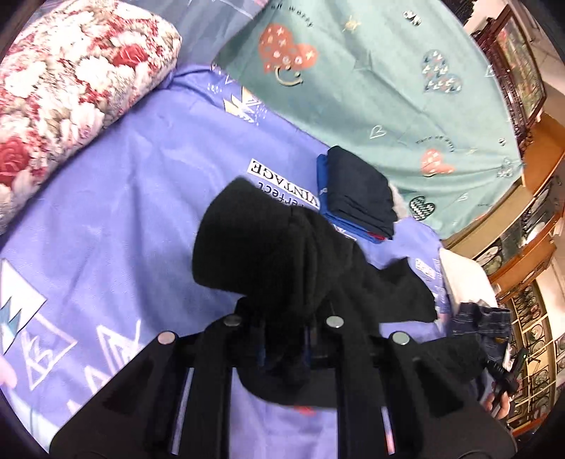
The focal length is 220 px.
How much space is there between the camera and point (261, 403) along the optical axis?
0.649 feet

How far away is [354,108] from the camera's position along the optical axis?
496mm

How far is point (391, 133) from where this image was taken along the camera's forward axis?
1.761ft

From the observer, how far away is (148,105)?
13.44 inches

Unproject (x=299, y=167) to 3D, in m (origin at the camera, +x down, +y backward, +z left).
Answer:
(-0.134, -0.491, -0.040)

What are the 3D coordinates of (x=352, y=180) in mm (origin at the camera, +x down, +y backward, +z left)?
(-96, -446, -151)

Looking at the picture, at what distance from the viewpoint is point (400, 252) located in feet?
1.880

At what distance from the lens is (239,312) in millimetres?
92

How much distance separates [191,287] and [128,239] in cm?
10.2

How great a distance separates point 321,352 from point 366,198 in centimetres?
42.4

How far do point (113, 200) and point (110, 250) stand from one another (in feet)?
0.244

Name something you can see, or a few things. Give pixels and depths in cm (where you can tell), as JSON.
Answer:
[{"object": "purple bed sheet", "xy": [116, 197], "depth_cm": 23.3}, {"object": "green blanket", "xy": [370, 80], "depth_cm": 43.2}, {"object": "black pants", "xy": [268, 244], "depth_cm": 9.7}, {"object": "flowered pillow", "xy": [66, 88]}]

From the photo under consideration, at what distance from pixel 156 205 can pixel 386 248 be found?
540 mm

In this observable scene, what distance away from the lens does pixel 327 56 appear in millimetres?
398

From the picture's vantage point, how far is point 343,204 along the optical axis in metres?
0.418

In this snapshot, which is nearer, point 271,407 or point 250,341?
point 250,341

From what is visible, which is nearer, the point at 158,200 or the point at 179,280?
the point at 179,280

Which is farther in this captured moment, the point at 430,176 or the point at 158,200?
the point at 430,176
